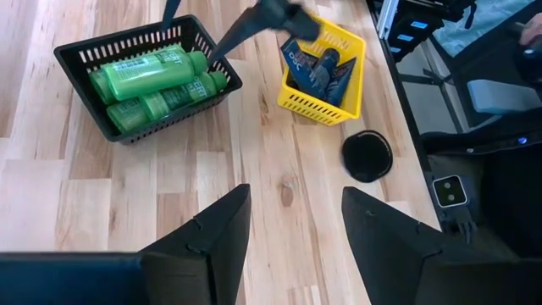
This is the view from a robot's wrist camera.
With respect to the fingers, the green bottle at (x=127, y=113) is located on the left.
The approach-axis offset between the TCP and the green bottle at (x=127, y=113) is 18.5 centimetres.
